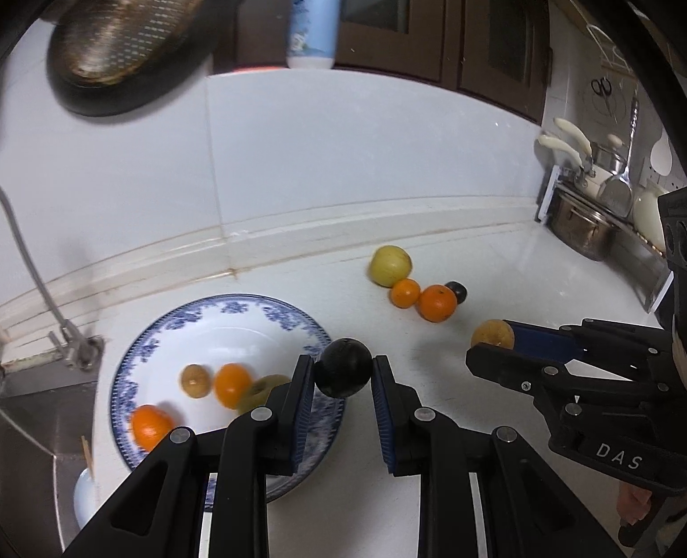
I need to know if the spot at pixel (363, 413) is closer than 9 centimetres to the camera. no
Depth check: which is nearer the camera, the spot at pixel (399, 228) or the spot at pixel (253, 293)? the spot at pixel (253, 293)
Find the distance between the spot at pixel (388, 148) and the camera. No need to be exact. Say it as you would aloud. thirty-four centimetres
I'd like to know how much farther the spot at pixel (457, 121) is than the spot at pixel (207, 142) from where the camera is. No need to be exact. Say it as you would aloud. eleven centimetres
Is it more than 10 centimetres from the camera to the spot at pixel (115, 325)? yes
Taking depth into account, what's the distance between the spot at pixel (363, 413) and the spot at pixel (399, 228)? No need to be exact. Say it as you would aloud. twenty-nine centimetres
